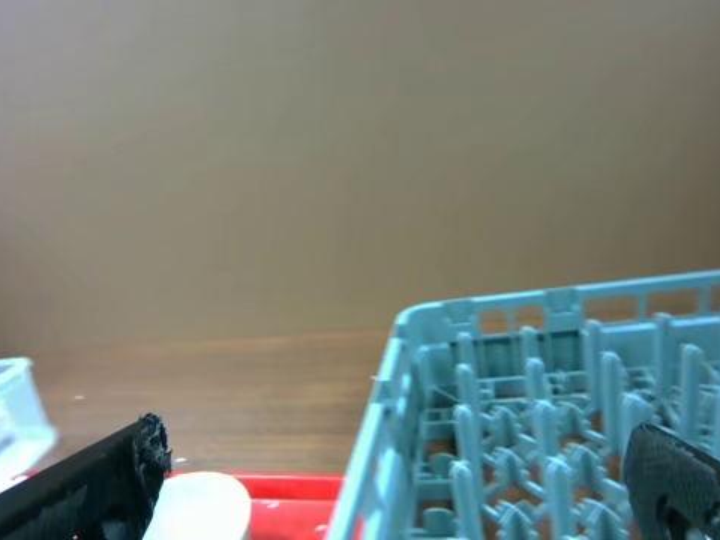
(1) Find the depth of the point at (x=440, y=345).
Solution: 46.6 cm
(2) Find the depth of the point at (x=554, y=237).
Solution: 58.2 cm
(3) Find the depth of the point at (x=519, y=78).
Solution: 53.2 cm
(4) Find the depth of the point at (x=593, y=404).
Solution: 40.2 cm
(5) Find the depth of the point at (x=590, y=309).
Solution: 43.5 cm
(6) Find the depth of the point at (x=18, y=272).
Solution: 84.3 cm
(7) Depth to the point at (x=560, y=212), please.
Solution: 56.9 cm
